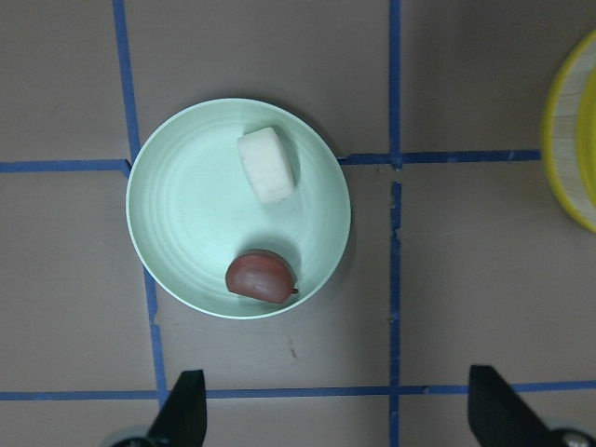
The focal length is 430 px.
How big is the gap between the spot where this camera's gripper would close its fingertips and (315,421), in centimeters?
33.2

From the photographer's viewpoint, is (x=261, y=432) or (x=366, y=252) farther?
(x=261, y=432)

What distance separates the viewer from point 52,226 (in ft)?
1.363

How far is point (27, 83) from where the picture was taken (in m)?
0.388

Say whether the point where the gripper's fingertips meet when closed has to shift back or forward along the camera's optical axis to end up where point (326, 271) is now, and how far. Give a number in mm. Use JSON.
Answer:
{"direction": "forward", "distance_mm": 237}

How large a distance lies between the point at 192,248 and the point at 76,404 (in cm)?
21.9

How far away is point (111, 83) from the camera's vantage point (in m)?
0.388

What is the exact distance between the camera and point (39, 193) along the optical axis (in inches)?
16.08

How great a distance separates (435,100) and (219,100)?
0.191m

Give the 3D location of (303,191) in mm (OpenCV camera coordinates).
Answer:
(2, -32, 402)

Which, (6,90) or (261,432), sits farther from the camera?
(261,432)

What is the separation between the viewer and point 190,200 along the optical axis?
1.322 feet

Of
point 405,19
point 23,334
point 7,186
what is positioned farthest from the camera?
point 23,334

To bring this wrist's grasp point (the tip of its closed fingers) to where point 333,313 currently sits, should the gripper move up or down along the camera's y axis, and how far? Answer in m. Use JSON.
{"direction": "down", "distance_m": 0.031}

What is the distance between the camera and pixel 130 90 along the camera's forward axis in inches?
15.36

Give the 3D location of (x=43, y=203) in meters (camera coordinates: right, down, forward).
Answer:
(-0.245, -0.021, 0.410)

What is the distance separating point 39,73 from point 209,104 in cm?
16.4

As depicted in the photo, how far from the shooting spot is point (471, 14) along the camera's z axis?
373 mm

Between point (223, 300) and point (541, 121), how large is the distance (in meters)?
0.336

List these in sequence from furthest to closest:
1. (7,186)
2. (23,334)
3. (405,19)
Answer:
(23,334) > (7,186) > (405,19)

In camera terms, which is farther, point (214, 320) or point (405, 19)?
point (214, 320)

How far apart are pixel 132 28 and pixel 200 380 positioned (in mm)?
346

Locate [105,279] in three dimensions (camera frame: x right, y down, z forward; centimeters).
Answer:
(-19.2, 5.4, 42.6)

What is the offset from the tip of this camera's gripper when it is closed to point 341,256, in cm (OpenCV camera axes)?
(2.4, -2.9, 23.0)

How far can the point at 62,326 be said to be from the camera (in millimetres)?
437

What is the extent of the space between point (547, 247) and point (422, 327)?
142 mm

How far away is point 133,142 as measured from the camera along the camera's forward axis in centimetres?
40.0
